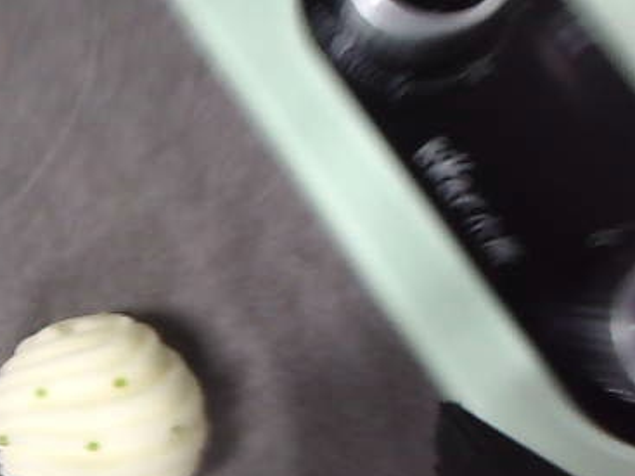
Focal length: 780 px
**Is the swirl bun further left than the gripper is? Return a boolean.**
True

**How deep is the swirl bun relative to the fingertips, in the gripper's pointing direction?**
5.8 centimetres forward.

